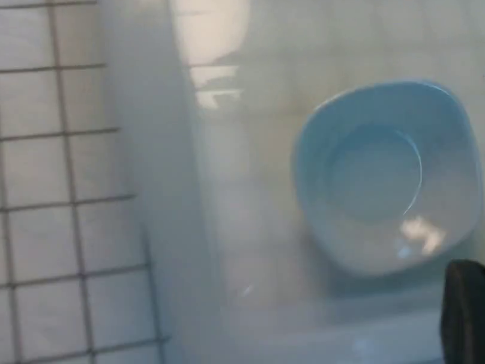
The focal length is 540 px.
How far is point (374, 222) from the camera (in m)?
0.356
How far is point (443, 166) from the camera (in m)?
0.370
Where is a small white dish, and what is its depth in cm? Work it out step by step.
Position in the image: (386, 167)
Edges: (361, 88), (415, 264)
Size in pixels = √((415 − 361)² + (264 − 88)²) = 184 px
Actual size ≈ 12.3 cm
Distance = focal length × actual size / size in pixels = 540 × 12.3 / 184 = 36.1 cm
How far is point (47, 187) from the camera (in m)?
0.320
